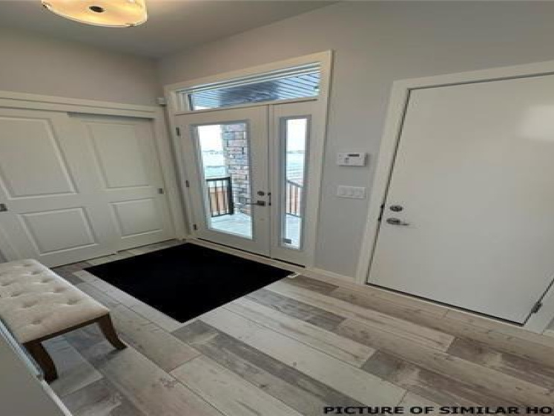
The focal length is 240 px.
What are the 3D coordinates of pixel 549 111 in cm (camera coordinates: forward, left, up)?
(144, -165, 58)

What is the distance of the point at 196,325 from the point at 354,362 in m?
1.19

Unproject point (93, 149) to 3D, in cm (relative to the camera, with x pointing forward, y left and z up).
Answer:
(289, 222, 70)

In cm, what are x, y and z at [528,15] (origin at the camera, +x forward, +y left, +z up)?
(140, -148, 113)

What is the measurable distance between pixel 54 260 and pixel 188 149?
2.03m

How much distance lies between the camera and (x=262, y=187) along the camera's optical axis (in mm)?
2805

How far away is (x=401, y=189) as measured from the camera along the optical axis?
1.99 metres

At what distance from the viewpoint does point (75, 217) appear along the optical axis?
2868 millimetres

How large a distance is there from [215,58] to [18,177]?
240cm

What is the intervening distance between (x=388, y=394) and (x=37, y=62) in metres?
4.07

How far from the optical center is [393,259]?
2.20 m

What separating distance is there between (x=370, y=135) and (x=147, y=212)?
10.1 ft

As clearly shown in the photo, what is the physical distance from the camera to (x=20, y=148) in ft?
8.03

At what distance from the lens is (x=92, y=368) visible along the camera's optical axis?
1501 millimetres

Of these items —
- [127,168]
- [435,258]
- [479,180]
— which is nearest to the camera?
[479,180]

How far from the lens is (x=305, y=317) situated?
199cm

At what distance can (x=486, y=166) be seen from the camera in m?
1.66

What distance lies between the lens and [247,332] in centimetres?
182

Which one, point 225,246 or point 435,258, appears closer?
point 435,258

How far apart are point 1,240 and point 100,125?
1.56m

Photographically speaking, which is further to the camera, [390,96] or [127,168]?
[127,168]

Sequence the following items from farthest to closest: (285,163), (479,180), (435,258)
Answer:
(285,163) → (435,258) → (479,180)
